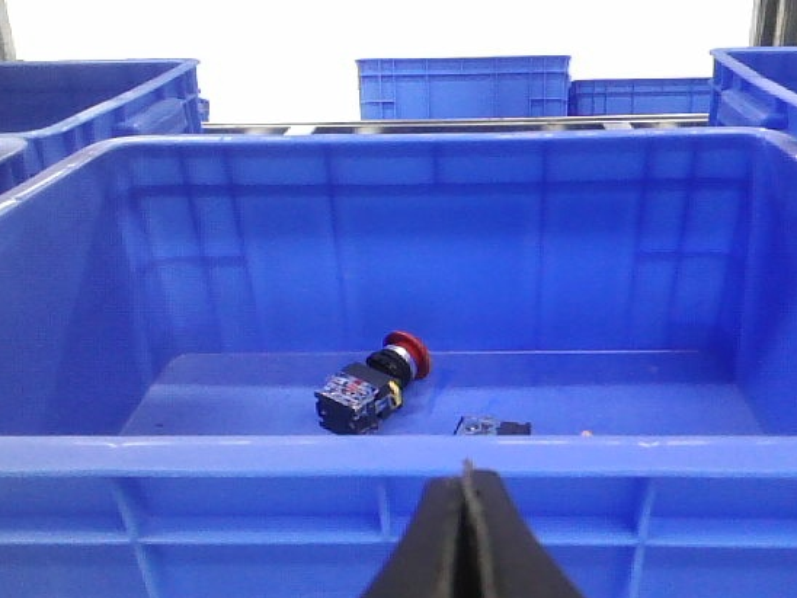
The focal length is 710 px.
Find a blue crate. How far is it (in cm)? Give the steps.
Position in the image: (503, 86)
Endpoints: (360, 89), (569, 85)
Apparent span = sqrt((569 - 360)^2 + (89 - 85)^2) = 209 px
Physical span ≈ 42.6 cm
Distance from the camera = focal length * physical span / apparent span = 710 * 42.6 / 209 = 144.7 cm
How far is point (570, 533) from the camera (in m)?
0.193
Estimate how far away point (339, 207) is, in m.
0.474
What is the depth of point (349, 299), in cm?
50.7
